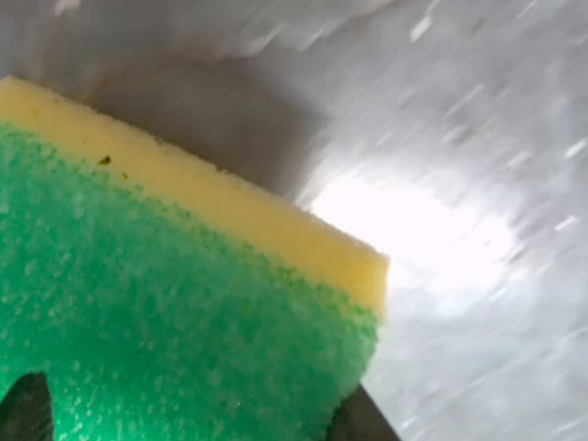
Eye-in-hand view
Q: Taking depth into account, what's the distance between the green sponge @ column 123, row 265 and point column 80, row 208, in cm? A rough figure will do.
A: 1 cm
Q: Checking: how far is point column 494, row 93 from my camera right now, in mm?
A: 112 mm
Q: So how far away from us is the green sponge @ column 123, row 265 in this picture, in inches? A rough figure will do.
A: 3 in
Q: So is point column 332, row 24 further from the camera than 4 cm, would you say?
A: Yes
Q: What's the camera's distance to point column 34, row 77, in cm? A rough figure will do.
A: 10 cm
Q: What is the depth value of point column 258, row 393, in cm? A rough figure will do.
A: 9 cm
